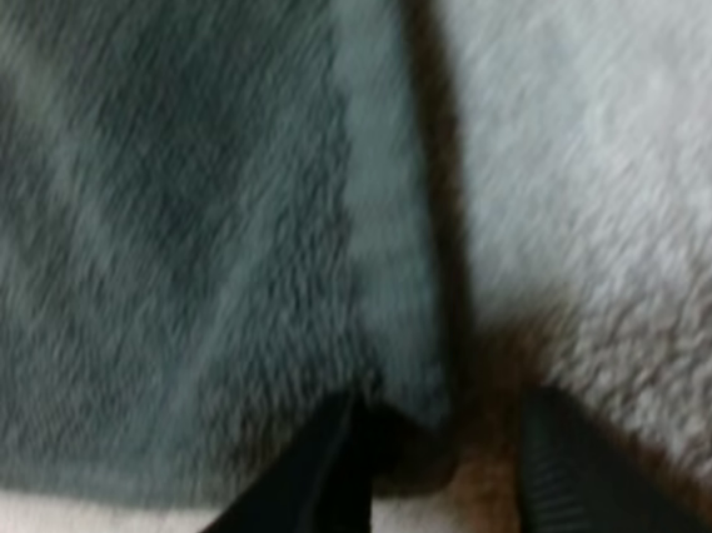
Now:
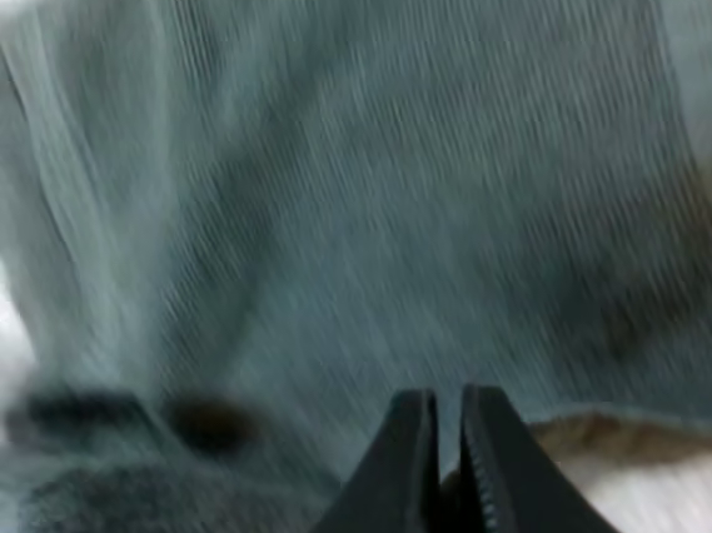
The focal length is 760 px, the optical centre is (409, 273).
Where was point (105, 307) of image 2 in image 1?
out of view
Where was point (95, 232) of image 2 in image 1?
out of view
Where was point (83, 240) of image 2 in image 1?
out of view
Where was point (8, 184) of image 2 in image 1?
out of view
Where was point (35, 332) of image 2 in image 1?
out of view
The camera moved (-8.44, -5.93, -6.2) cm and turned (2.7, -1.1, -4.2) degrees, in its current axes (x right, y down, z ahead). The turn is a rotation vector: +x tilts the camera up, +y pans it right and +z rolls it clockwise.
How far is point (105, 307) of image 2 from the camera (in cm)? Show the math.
Same point in image 1: out of view, so can't triangulate
Estimated depth ≈ 19.8 cm
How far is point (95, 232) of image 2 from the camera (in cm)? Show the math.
Same point in image 1: out of view, so can't triangulate
Estimated depth ≈ 19.9 cm
